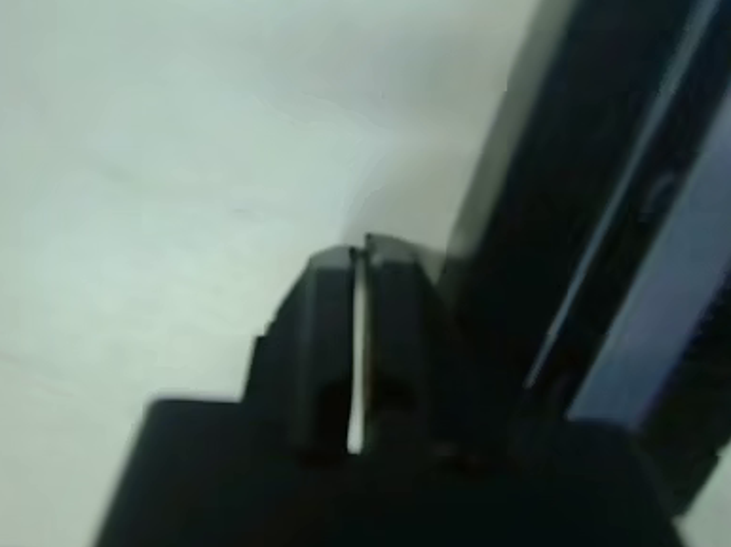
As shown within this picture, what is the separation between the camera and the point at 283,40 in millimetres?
102

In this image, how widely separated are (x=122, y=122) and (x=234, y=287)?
3.9 cm

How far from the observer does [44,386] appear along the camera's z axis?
13.1 cm

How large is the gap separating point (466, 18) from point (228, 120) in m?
0.046

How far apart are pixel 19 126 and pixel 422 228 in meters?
0.082

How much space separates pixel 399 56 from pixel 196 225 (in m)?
0.051

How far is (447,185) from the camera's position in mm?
108

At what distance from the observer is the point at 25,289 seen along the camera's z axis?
12.3 cm

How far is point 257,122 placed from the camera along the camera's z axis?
107 millimetres

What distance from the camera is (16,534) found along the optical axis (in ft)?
0.483

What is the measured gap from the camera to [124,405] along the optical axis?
13.1cm

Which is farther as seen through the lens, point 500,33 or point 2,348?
point 2,348

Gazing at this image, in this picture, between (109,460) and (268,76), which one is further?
(109,460)

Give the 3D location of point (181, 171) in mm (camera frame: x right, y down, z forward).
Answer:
(-37, -20, 112)

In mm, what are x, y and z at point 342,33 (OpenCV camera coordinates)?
(-4, -42, 101)

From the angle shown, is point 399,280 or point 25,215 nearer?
point 399,280

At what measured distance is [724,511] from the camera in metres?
0.129

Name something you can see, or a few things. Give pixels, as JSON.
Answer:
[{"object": "lid", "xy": [728, 171]}]
